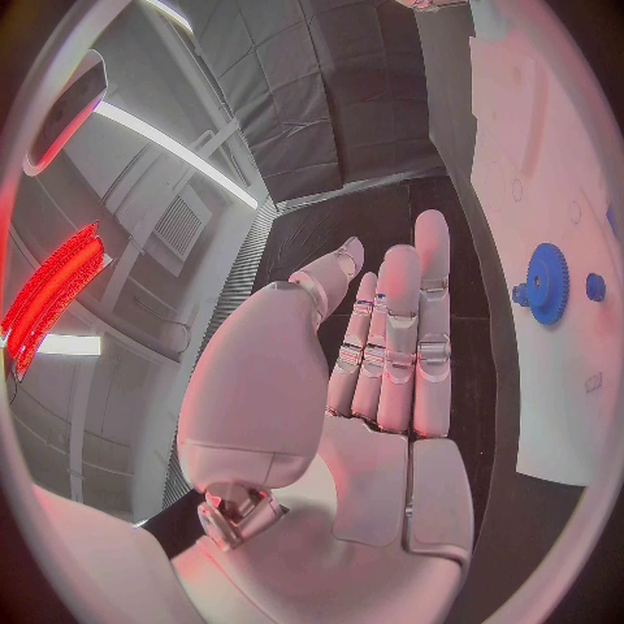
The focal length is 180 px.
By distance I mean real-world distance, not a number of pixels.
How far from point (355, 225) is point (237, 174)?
6.986ft

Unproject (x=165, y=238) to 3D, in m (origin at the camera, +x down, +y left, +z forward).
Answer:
(-0.609, 1.504, 1.346)

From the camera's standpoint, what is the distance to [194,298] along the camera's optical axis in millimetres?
1510

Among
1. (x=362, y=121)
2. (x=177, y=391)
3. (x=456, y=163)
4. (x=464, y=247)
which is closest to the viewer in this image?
(x=456, y=163)

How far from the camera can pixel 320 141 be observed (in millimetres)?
946

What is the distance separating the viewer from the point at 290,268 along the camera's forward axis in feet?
3.598

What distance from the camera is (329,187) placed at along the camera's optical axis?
3.964ft

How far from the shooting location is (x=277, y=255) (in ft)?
4.011

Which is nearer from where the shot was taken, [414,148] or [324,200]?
[414,148]

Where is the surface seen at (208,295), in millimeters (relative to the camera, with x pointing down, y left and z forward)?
(-137, 991, 1469)

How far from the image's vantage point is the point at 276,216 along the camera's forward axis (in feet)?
4.879

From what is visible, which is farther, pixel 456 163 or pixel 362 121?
pixel 362 121

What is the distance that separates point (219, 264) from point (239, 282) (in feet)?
1.785

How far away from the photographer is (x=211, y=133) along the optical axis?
1.632 m

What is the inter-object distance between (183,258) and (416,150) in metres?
2.184

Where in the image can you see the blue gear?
(545, 281)

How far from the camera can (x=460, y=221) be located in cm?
71.0

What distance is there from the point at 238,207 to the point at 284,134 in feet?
4.264
